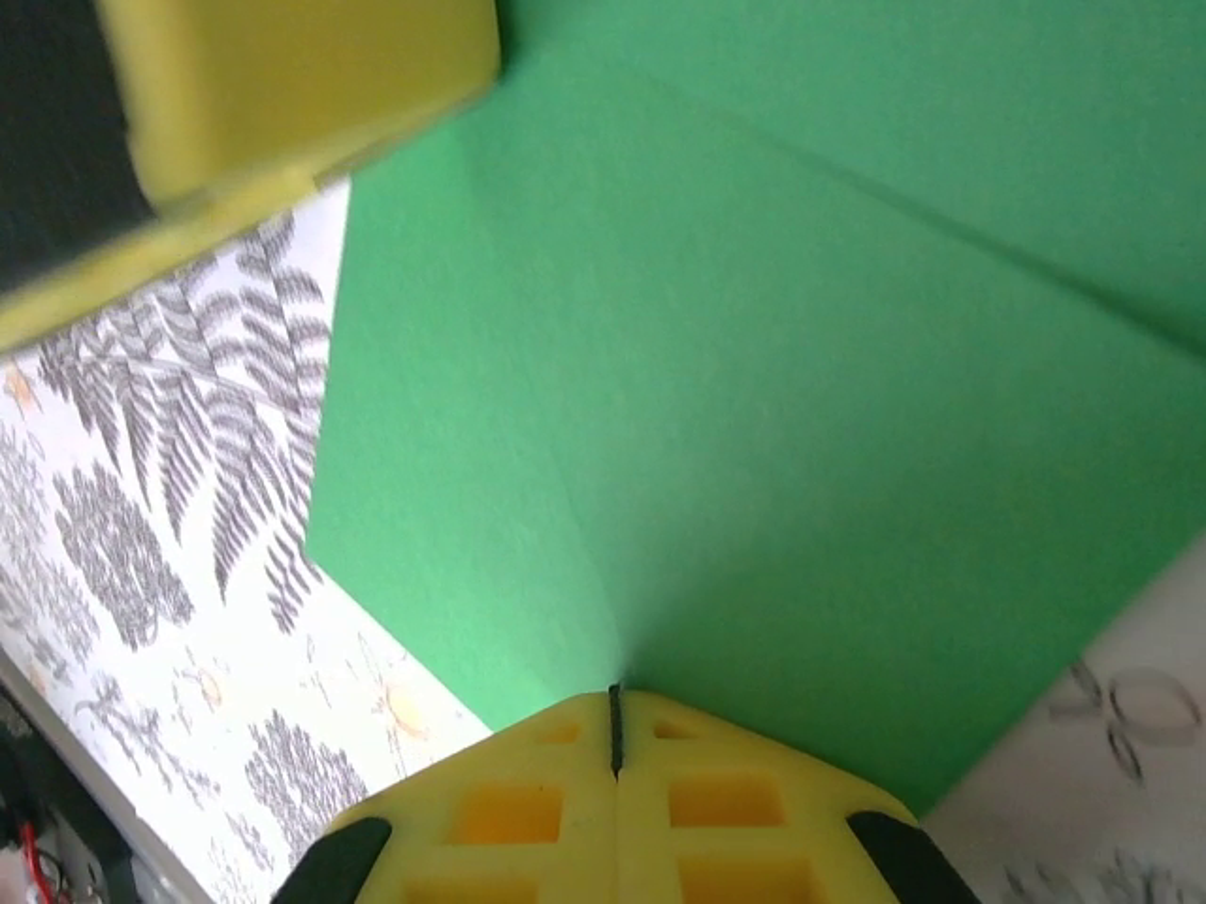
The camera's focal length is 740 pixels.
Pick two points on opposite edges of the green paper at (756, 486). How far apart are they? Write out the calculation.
Real size ≈ 9.4 cm
Opposite edges: (349, 231), (1055, 674)
Apparent size = sqrt((1055 - 349)^2 + (674 - 231)^2) = 833 px
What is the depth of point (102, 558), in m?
0.196
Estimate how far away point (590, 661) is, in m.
0.095
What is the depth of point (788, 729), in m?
0.080
